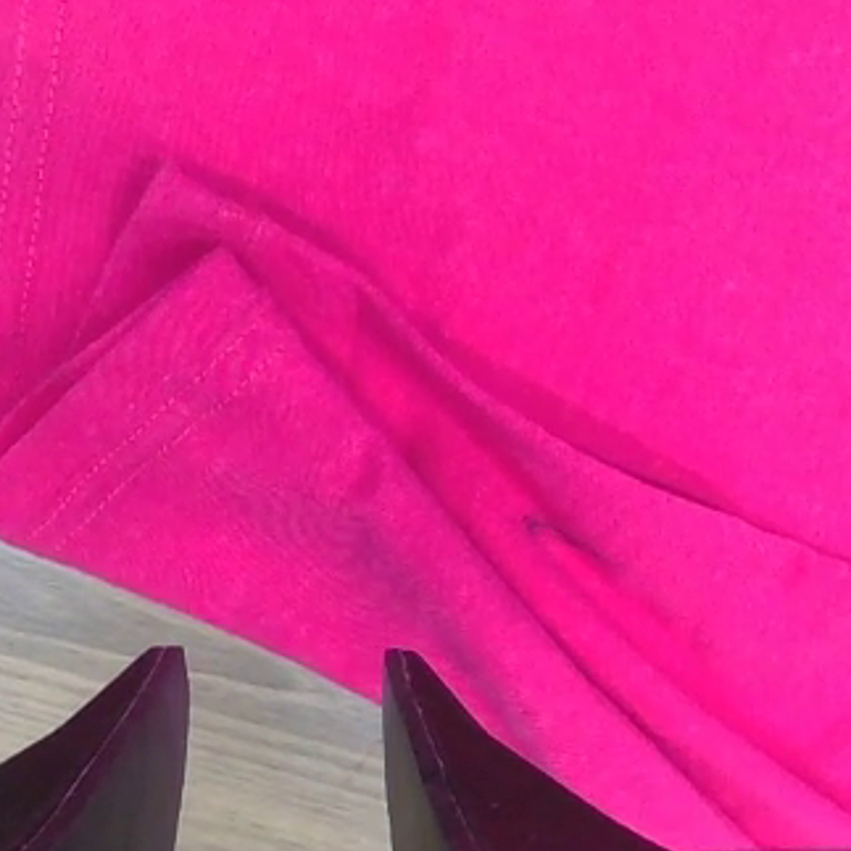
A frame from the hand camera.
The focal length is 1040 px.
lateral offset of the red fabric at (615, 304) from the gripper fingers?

7 centimeters to the right

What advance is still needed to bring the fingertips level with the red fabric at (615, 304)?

10 centimeters

